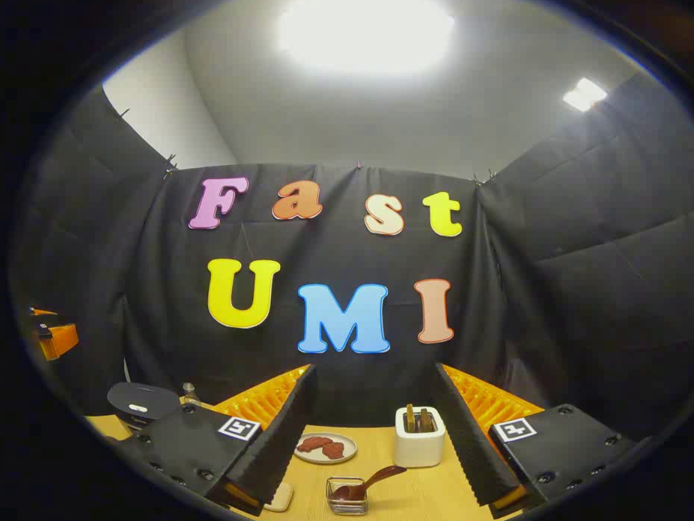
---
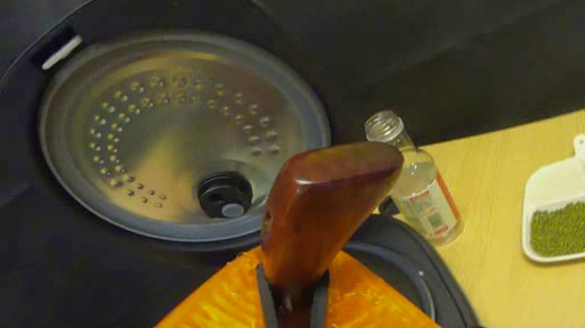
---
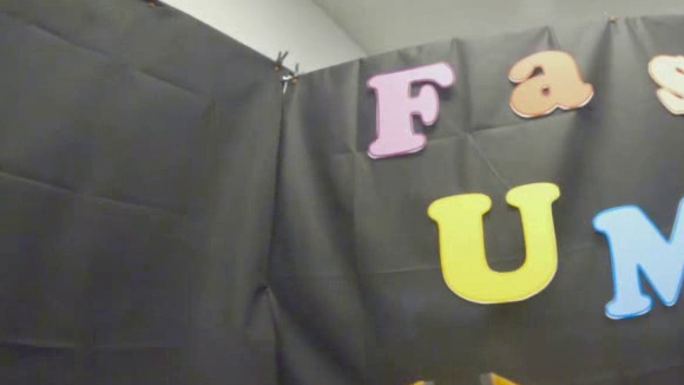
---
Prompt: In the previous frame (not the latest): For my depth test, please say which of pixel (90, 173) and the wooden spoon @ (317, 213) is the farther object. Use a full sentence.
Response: Between pixel (90, 173) and the wooden spoon @ (317, 213), the greater distance from the camera belongs to pixel (90, 173).

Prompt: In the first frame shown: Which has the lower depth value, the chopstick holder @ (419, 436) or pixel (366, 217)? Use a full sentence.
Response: Between pixel (366, 217) and the chopstick holder @ (419, 436), the nearer to the camera turns out to be the chopstick holder @ (419, 436).

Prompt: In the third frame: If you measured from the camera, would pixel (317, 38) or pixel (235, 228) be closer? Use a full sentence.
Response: Of pixel (317, 38) and pixel (235, 228), the lower depth value goes to pixel (235, 228).

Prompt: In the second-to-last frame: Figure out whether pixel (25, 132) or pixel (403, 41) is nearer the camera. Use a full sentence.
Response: Comparing pixel (403, 41) with pixel (25, 132), the nearer to the camera is pixel (25, 132).

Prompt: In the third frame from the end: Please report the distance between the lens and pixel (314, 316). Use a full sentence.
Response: Relative to the camera, pixel (314, 316) sits at a depth of 0.873 meters.

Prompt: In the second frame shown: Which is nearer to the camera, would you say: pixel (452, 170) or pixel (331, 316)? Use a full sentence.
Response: Of pixel (452, 170) and pixel (331, 316), the camera is closer to pixel (331, 316).

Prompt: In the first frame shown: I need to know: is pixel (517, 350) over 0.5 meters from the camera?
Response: Yes

